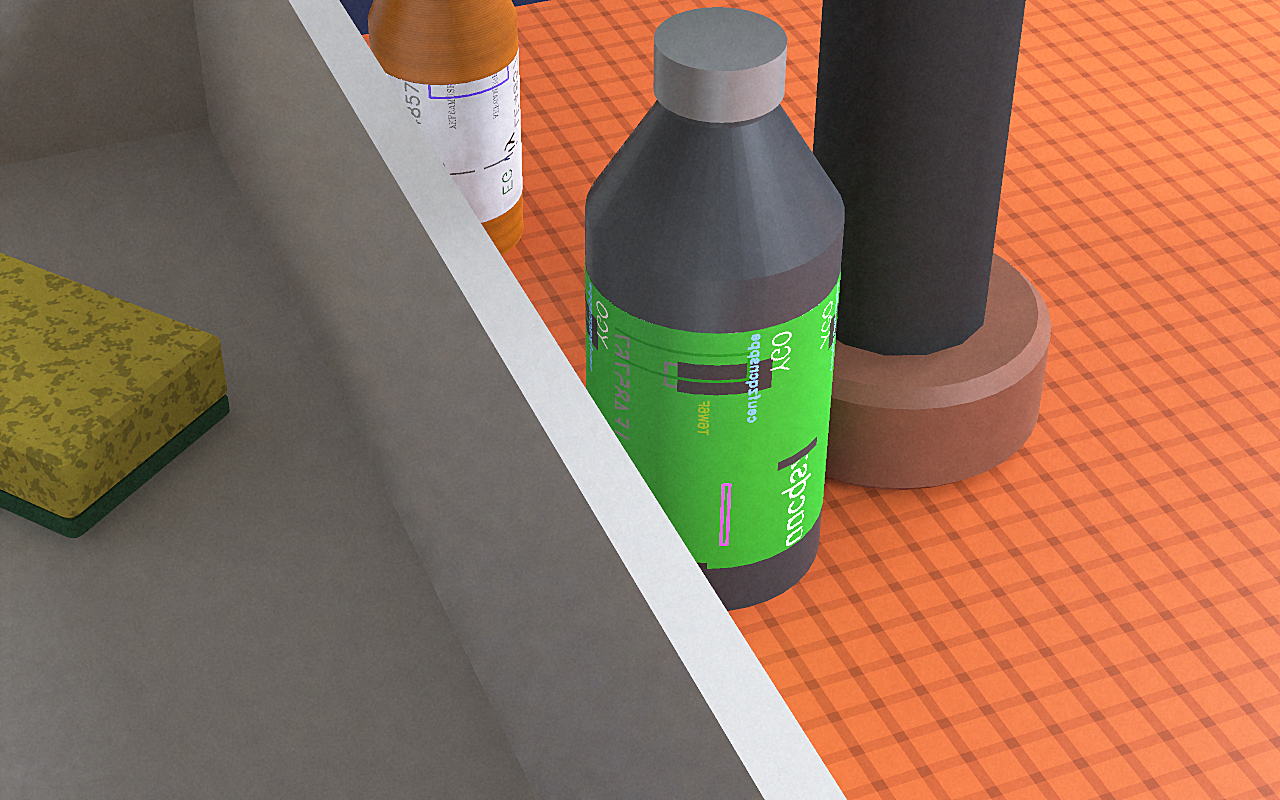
What's the distance between the bottle located at x=719, y=303 and the point at x=353, y=207? Give it in cm. -> Around 10.4 cm.
What's the distance between the point at x=978, y=139 and the point at x=151, y=786? Give it in cm. -> Around 25.5 cm.
What's the distance between the point at x=798, y=156 and the point at x=640, y=335? Give it in cm. -> Around 5.5 cm.
What's the distance between the point at x=622, y=302 and the point at x=355, y=11? Give it in cm. -> Around 195.5 cm.
i need the depth for the bottle located at x=719, y=303
Give it in cm. -> Around 49.4 cm.
